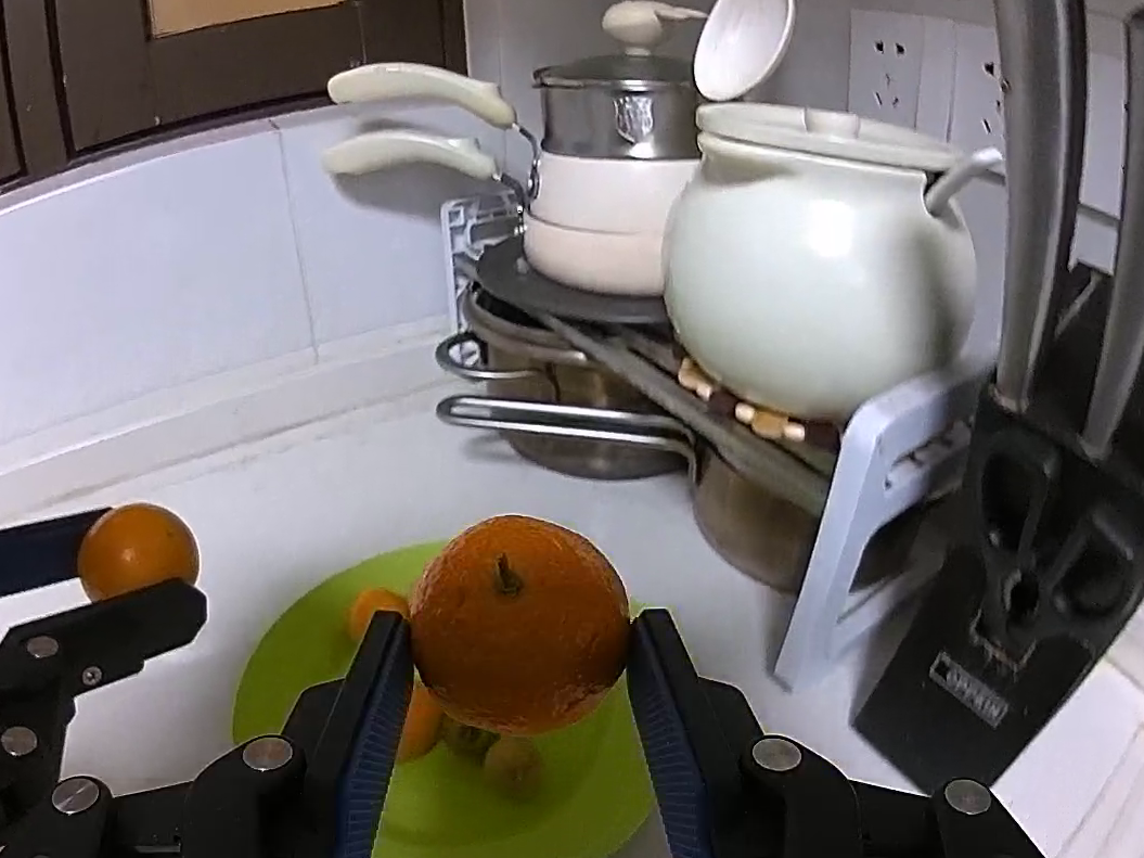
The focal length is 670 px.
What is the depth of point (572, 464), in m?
0.47
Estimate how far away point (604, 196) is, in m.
0.38
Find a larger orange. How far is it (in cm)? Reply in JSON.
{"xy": [518, 618], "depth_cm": 10.2}
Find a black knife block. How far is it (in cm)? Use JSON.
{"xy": [1061, 540], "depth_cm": 15.5}
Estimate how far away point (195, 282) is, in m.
0.46
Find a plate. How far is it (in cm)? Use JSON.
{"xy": [458, 843], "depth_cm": 24.6}
